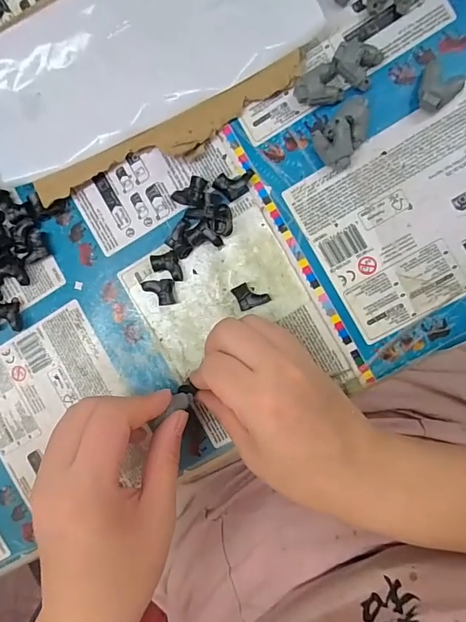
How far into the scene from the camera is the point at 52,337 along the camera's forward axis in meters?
0.281

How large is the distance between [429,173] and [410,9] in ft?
0.307

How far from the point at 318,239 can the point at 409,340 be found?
0.083 metres

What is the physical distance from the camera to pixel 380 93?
240 mm

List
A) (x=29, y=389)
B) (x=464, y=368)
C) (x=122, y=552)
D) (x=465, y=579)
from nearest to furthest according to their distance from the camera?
(x=122, y=552), (x=465, y=579), (x=29, y=389), (x=464, y=368)

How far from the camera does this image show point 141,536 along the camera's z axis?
197 millimetres

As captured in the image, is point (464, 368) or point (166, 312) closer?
point (166, 312)

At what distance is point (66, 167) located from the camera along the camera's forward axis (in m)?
0.259

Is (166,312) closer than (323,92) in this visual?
No

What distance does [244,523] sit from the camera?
0.333 metres

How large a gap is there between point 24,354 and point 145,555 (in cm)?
16.1

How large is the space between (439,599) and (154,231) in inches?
10.32

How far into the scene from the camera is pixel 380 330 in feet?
0.824

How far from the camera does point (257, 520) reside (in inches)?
12.85

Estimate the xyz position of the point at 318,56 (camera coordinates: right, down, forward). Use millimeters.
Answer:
(51, -152, 244)

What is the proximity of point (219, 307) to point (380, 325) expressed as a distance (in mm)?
101

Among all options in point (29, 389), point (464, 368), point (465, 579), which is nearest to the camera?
point (465, 579)

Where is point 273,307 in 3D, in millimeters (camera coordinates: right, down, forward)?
(26, -2, 259)

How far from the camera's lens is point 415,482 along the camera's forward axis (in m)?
0.205

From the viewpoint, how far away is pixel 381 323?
25.1 centimetres

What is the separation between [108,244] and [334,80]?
0.174 metres

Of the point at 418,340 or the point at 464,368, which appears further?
the point at 464,368

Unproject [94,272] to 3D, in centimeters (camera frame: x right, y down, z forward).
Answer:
(-9.3, -2.5, 27.3)
